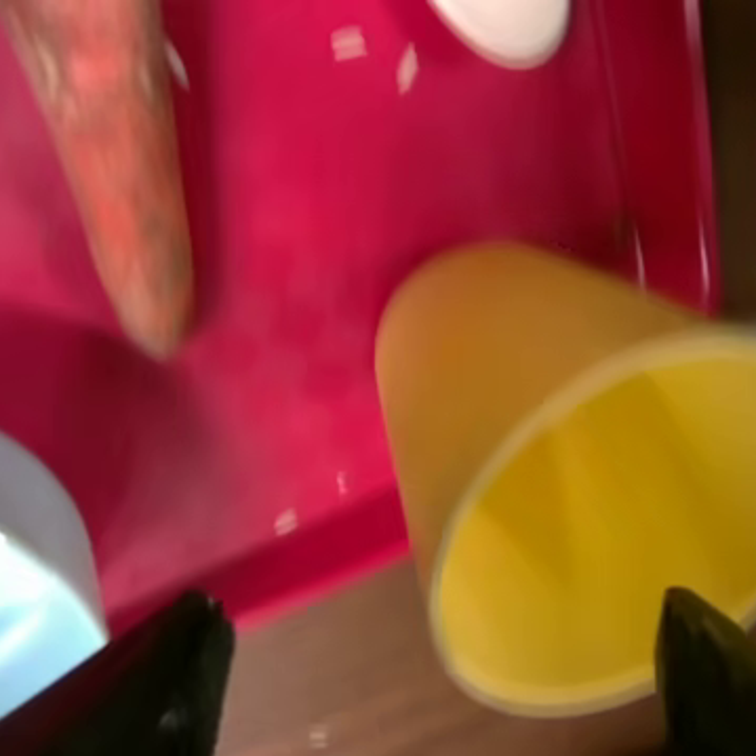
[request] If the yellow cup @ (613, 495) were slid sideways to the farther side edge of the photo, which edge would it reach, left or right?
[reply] left
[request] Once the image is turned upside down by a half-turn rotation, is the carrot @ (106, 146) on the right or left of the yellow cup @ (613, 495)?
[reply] right
